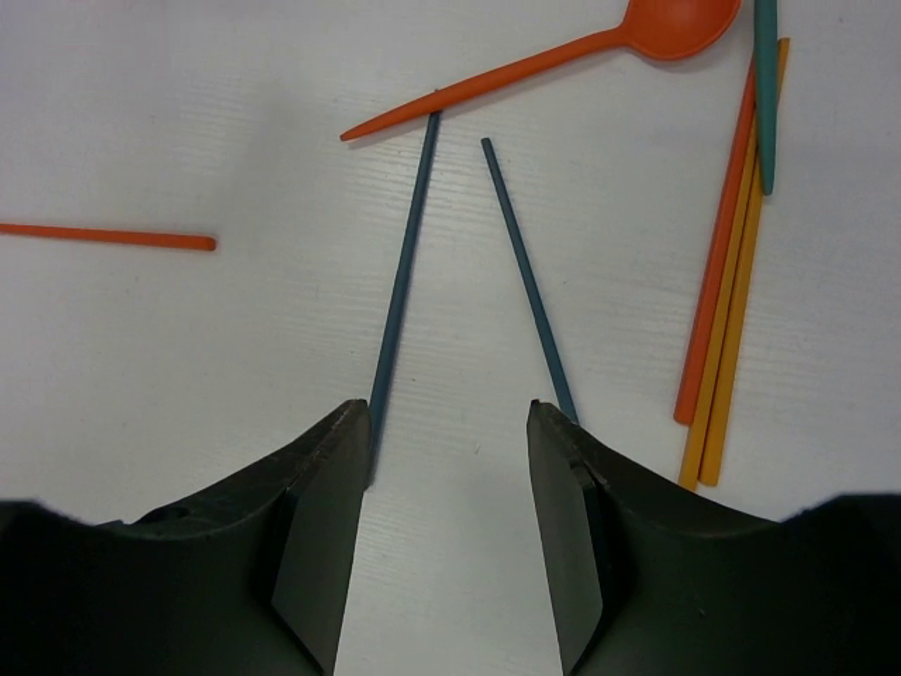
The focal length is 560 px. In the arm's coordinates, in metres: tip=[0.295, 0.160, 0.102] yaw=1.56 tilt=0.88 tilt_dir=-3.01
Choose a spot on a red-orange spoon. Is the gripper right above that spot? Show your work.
Red-orange spoon: at (562, 55)
Going straight down, the gripper lands at: (487, 385)
Offset right in the image ≈ 0.034 m
Offset up in the image ≈ 0.142 m
Image right, in the arm's axes = (cos(yaw), sin(yaw)) = (cos(1.56), sin(1.56)) = (0.011, 1.000)
Image up, in the arm's axes = (-sin(yaw), cos(yaw)) = (-1.000, 0.011)
Move = offset right * image right + offset up * image up = 0.034 * (0.011, 1.000) + 0.142 * (-1.000, 0.011) = (-0.142, 0.036) m
Target = tip + move = (0.295, 0.160) + (-0.142, 0.036) = (0.153, 0.196) m
Distance to move = sqrt((-0.142)^2 + 0.036^2) = 0.146 m
Lined up (within 0.02 m)? 0.146 >= 0.02, so no
